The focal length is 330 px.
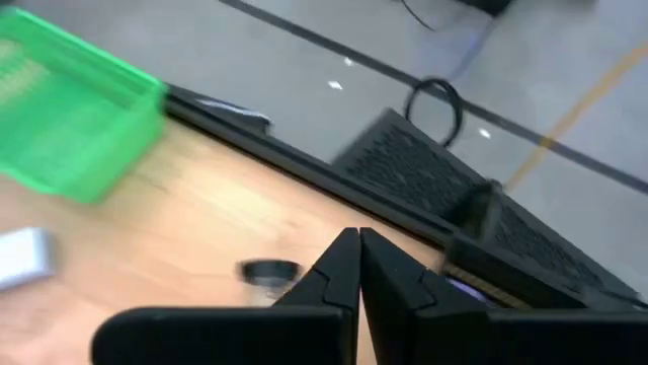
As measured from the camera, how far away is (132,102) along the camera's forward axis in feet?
0.931

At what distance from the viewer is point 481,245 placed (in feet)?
0.791

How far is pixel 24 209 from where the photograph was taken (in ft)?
0.831

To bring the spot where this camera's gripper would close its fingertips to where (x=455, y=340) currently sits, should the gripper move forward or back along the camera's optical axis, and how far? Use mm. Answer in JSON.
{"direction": "back", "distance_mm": 67}

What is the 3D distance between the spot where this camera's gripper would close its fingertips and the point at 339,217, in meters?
0.179

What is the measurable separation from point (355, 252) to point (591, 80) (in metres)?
2.191

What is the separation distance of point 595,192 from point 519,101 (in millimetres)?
510

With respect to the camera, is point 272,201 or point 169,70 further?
point 169,70

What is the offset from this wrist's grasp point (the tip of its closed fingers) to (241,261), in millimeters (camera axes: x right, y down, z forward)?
(-78, 42, 150)

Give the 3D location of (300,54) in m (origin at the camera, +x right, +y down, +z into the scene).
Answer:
(-0.119, -0.585, 1.474)

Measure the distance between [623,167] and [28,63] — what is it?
1.967 metres

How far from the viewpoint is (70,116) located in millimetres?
291

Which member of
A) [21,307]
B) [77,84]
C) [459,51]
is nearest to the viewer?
[21,307]

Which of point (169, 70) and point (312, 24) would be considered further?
point (312, 24)

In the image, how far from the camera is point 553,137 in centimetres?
147.3

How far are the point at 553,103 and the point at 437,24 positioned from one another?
69.3cm

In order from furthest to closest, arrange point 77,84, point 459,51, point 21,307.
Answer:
point 459,51, point 77,84, point 21,307

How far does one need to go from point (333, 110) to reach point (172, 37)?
77.4cm

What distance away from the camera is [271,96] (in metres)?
1.341

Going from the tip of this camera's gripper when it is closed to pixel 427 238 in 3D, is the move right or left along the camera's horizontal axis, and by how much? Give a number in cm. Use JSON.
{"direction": "right", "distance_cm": 7.7}

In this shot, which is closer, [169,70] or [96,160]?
[96,160]

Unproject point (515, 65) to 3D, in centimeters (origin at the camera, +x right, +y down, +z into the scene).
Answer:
(96.4, -60.4, 165.5)

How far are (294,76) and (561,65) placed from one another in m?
1.417

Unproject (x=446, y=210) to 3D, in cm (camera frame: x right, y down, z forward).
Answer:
(11.8, 2.6, 32.3)

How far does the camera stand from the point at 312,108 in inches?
52.89

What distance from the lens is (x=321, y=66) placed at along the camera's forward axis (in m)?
1.458

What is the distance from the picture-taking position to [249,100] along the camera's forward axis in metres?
1.317
